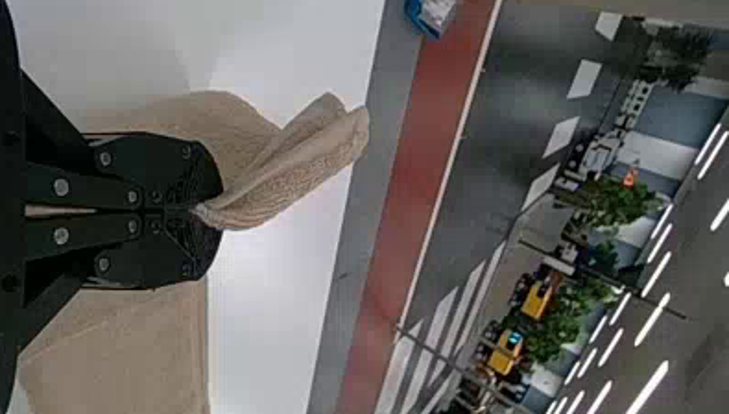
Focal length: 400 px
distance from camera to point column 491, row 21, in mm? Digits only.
2747

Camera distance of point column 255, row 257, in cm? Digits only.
50.2

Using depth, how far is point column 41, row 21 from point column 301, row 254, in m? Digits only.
0.393

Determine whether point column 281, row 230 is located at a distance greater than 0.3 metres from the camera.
Yes

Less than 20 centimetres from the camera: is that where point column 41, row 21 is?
No

